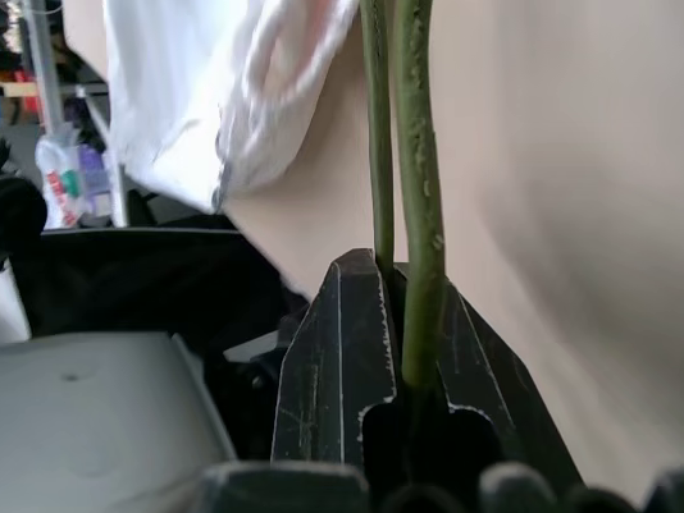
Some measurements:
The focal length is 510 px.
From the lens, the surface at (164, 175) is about 26.5cm away.
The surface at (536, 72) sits 10.4cm from the camera.
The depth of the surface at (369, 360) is 6.3cm.
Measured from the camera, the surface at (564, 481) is 5.6cm away.
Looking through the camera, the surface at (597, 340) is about 10.8cm away.
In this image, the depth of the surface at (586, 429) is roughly 11.6cm.
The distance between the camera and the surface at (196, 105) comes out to 23.9cm.
